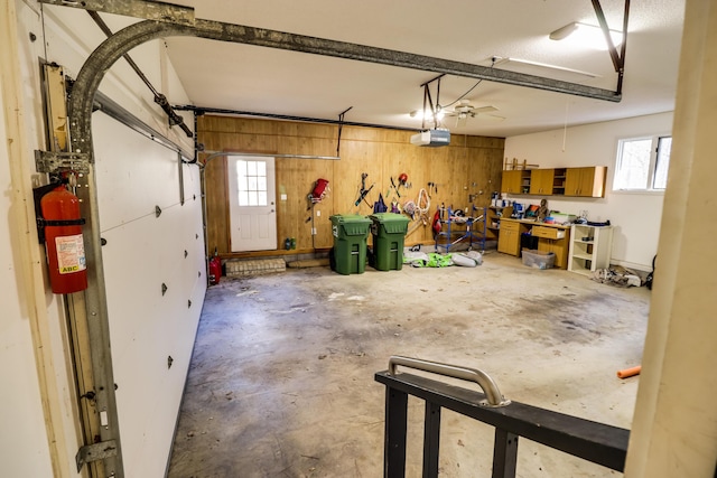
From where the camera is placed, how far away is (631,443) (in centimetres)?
44

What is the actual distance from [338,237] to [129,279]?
477 centimetres

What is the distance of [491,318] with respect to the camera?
4.29 meters

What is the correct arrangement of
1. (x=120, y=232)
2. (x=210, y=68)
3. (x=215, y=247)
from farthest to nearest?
(x=215, y=247) → (x=210, y=68) → (x=120, y=232)

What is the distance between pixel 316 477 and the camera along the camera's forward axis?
197cm

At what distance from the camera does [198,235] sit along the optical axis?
4652 mm

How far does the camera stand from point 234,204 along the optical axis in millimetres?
6340

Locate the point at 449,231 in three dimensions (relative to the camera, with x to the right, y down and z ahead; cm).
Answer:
(214, -18, 799)

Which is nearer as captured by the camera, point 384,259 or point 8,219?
point 8,219

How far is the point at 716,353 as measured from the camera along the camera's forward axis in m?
0.35

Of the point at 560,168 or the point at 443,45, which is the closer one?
the point at 443,45

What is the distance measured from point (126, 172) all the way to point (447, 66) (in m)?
2.11

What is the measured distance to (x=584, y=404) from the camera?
8.65ft

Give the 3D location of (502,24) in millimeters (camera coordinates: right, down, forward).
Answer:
(1103, -1648, 2609)

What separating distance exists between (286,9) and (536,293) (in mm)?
5013

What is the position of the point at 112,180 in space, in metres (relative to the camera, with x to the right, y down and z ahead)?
(-1.03, -0.24, 1.42)

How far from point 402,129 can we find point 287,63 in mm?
4382

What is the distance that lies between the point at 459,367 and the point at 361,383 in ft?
6.48

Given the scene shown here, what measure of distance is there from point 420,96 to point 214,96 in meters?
2.91

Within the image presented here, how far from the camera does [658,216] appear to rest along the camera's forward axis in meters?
5.74

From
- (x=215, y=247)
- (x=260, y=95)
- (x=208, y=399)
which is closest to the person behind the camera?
(x=208, y=399)

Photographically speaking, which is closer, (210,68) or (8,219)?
(8,219)

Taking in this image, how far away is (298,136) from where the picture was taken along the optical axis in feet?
21.8
